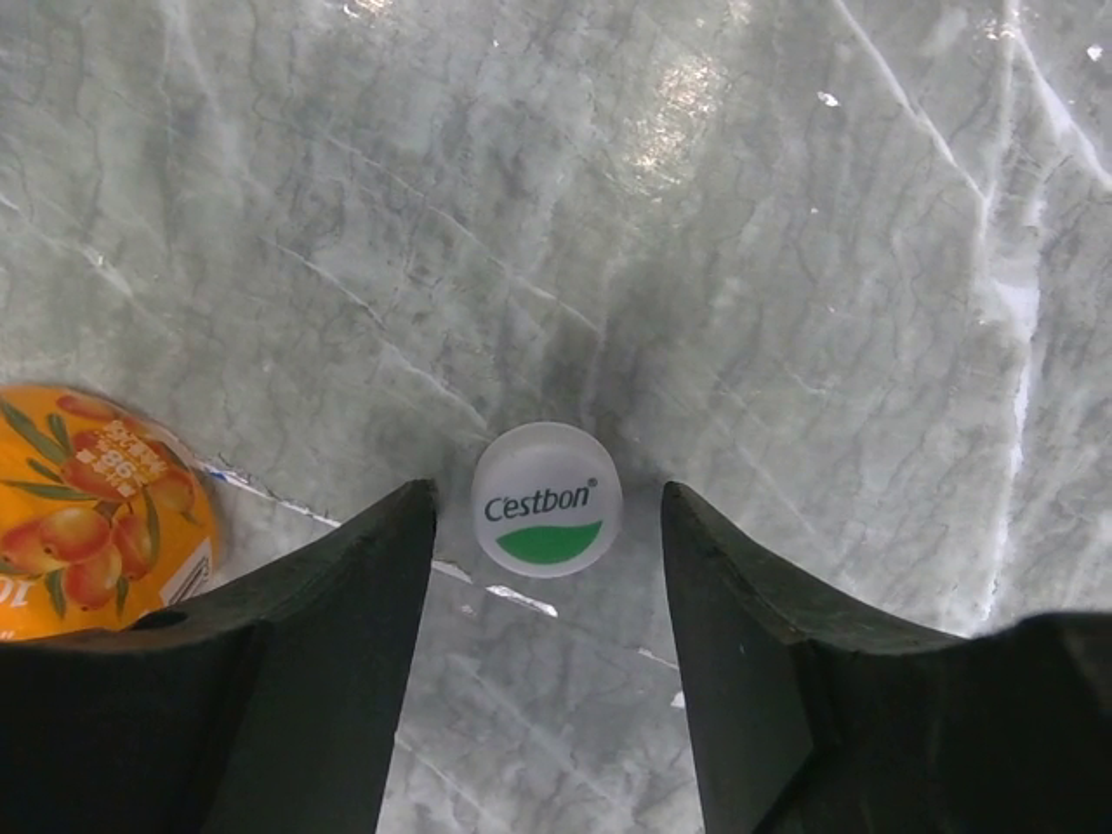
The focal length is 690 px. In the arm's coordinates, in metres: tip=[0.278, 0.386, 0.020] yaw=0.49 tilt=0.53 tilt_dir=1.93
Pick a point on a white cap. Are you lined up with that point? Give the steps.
White cap: at (546, 490)
Going straight down, the gripper lands at: (544, 497)
Error right in the image ≈ 0.000 m
Error up in the image ≈ 0.007 m
Image right, in the arm's axes = (cos(yaw), sin(yaw)) = (cos(0.49), sin(0.49)) = (0.882, 0.471)
Image up, in the arm's axes = (-sin(yaw), cos(yaw)) = (-0.471, 0.882)
Move = error right × image right + error up × image up = 0.000 × (0.882, 0.471) + 0.007 × (-0.471, 0.882) = (-0.003, 0.006) m
New position = tip + move = (0.278, 0.386) + (-0.003, 0.006) = (0.275, 0.392) m
Distance to move = √((-0.003)² + 0.006²) = 0.007 m
Lined up (within 0.02 m)? 0.007 < 0.02, so yes
